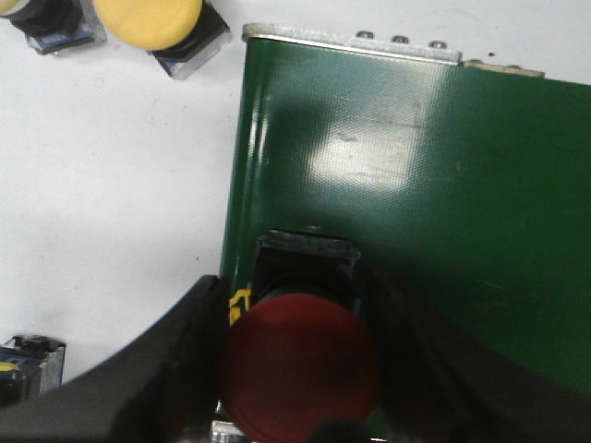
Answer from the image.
Looking through the camera, the green belt at 443,185 is about 17.5 cm away.
The table at 120,185 is at a depth of 24.3 cm.
Ranking the red button at 301,365 and the spot at 135,159 by depth, the farther comes out as the spot at 135,159.
The camera depth at the spot at 464,211 is 17.6 cm.
Measured in 3D, the distance from the green belt at 443,185 to the spot at 211,26 is 12.1 cm.
The image puts the spot at 410,134 at a depth of 17.2 cm.
As the crow flies, the red button at 301,365 to the table at 120,185 is 17.4 cm.
